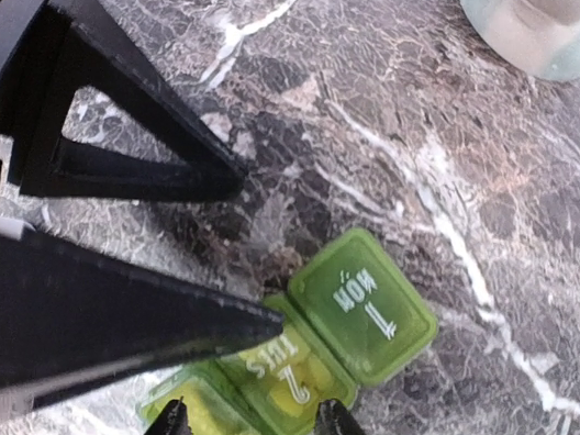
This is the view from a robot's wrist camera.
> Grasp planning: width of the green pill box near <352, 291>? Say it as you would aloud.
Three centimetres
